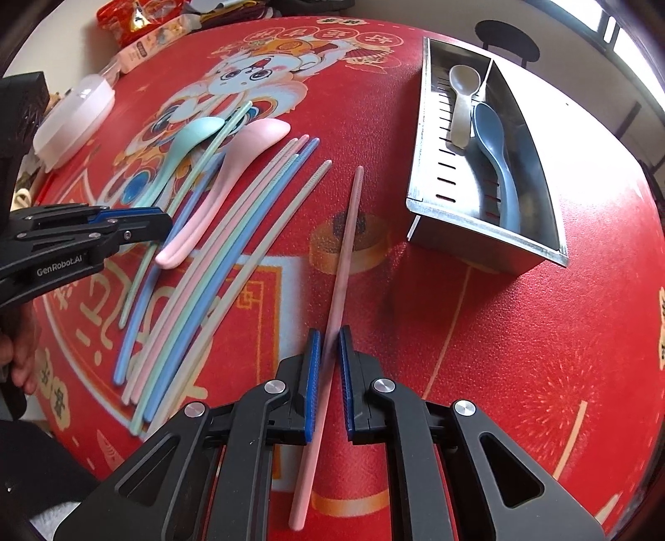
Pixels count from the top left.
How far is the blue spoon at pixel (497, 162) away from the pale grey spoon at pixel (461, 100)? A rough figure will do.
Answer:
3 inches.
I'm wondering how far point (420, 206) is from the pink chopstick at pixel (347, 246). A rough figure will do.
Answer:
2 inches.
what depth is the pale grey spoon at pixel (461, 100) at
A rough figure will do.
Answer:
6 inches.
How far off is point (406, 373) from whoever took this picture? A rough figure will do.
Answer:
5 inches.
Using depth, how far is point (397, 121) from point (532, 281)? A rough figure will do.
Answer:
6 inches.
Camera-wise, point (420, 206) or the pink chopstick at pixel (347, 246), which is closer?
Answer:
Point (420, 206).
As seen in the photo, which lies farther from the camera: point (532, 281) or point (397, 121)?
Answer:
Point (397, 121).
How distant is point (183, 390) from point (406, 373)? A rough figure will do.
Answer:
5 inches.
